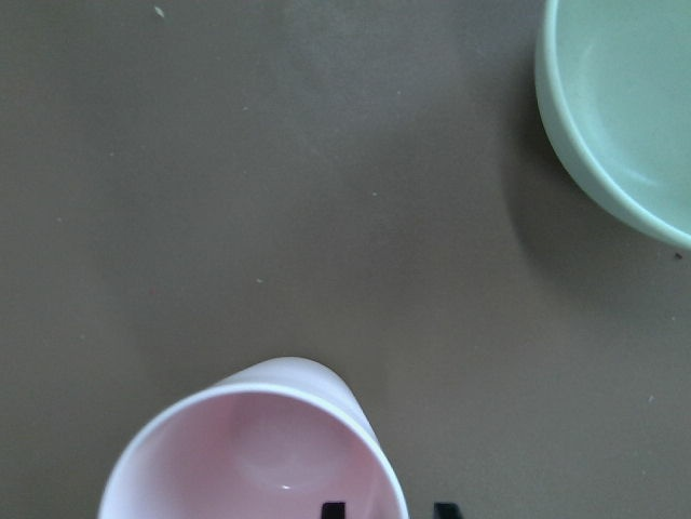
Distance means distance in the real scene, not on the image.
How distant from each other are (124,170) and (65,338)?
7.5 centimetres

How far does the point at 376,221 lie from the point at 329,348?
5.6 cm

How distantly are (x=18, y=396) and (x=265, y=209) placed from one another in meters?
0.13

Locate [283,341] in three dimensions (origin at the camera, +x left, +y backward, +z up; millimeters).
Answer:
(26, -207, -34)

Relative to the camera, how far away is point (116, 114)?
0.687 ft

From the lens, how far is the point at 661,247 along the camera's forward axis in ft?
0.67

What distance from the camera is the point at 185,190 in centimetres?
20.8

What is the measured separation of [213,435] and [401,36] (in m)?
0.18

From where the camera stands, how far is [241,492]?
19.5 cm

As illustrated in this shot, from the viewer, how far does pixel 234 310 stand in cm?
20.7

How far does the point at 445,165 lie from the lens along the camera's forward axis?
205 mm

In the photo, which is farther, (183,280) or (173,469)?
(183,280)

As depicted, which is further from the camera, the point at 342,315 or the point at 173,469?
the point at 342,315

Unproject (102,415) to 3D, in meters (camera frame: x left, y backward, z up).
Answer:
(0.102, -0.208, -0.066)

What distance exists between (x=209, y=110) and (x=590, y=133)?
0.508ft

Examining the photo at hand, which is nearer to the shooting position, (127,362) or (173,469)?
(173,469)

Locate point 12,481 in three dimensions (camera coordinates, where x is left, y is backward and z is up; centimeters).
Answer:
(14.1, -20.9, -9.4)

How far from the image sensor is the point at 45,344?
0.21m

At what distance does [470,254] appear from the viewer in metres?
0.20

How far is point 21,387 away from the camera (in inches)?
8.23

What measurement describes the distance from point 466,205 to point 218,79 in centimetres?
11.6
